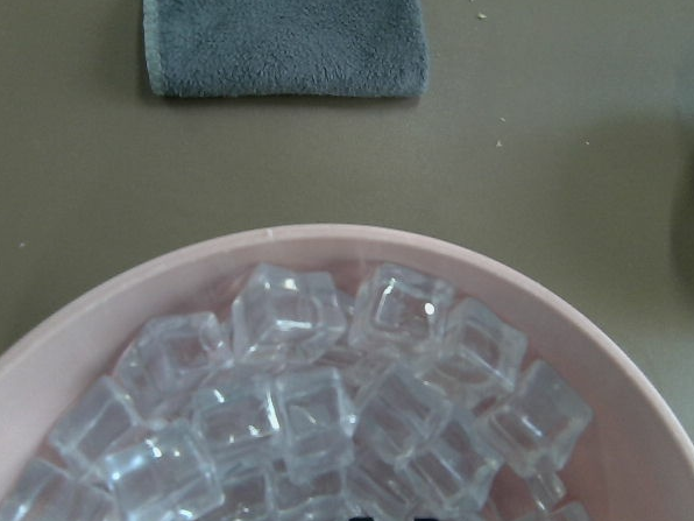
Tell me the distance from the viewpoint to the spot at pixel (496, 216). (Unit: millimeters)

Roughly 249 millimetres from the viewpoint.

How long would a straight line from the spot at pixel (268, 333) to the spot at pixel (268, 18) be, in millimeters?

~151 millimetres

how much deeper in the frame is the spot at pixel (268, 18) than the spot at pixel (268, 333)
(Unit: millimeters)

Looks like 77 millimetres.

What depth would a depth sensor at the camera report for the spot at pixel (349, 198), in millimeters?

It's about 239 millimetres away.

Estimate depth: the spot at pixel (235, 166). (Unit: millimeters)

Estimated at 234 millimetres.

Please report the distance between the lens and the spot at pixel (158, 135). (Unit: millimeters)

Approximately 231 millimetres.

In the actual world, the spot at pixel (496, 216) is how far from the spot at pixel (349, 198), in millimeters?

Around 69 millimetres, point to point.

What distance separates the spot at pixel (40, 14) from the camera, in millimeters?

Close to 234 millimetres.

